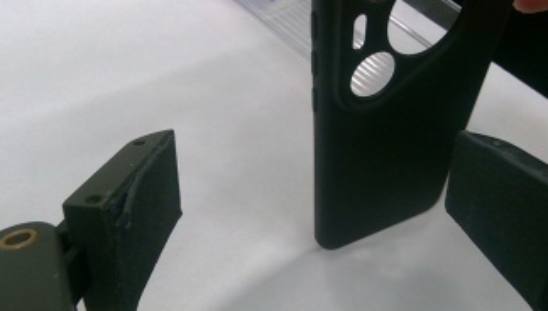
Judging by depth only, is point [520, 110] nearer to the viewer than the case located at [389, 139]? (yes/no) no
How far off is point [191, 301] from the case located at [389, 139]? about 12.1 cm
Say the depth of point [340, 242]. about 20.3 cm
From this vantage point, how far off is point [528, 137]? about 35.7 cm
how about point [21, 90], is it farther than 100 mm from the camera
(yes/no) yes
